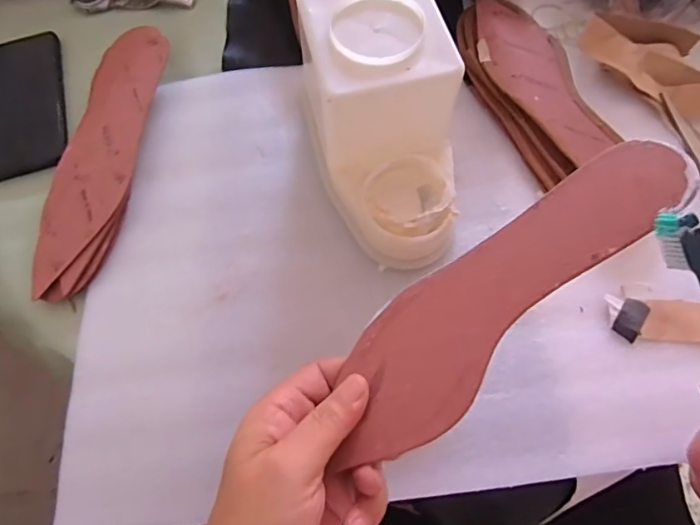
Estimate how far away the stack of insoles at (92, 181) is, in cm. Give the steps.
Opposite edges: (146, 25), (52, 303)
True size ~ 26.8 cm
Size in the image = sqrt((146 - 52)**2 + (303 - 25)**2) = 293 px
Focal length ~ 490 px
Distance from the camera = focal length * true size / size in the image = 490 * 26.8 / 293 = 44.8 cm
